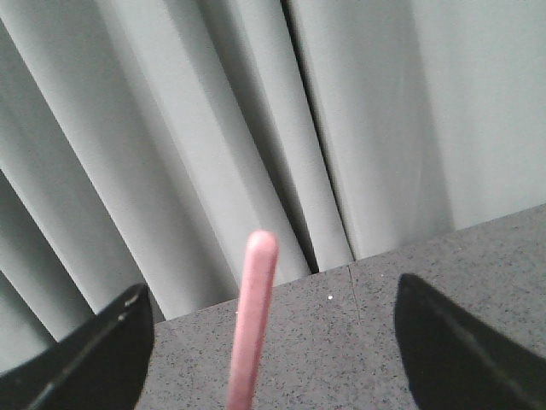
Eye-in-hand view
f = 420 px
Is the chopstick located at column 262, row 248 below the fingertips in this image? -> No.
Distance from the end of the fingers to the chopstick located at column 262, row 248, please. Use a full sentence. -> Right now, the chopstick located at column 262, row 248 is 3.1 centimetres from the gripper tips.
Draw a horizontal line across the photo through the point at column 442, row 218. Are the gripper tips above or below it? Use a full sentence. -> The gripper tips appear below the point at column 442, row 218 in the photo.
